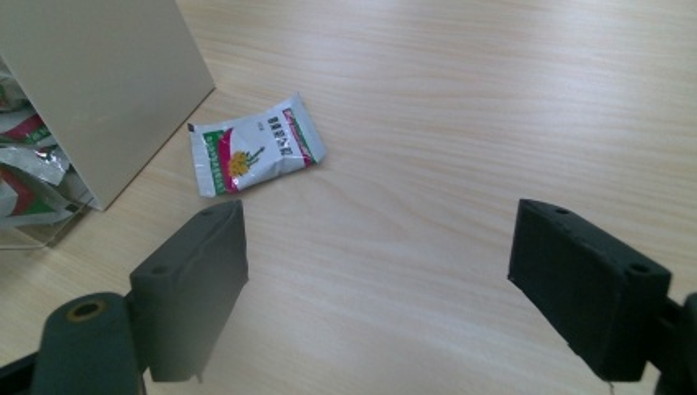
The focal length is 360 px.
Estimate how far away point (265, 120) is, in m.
0.247
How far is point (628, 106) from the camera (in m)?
0.227
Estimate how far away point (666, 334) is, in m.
0.063
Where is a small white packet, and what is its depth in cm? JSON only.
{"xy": [252, 148], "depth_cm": 23.0}
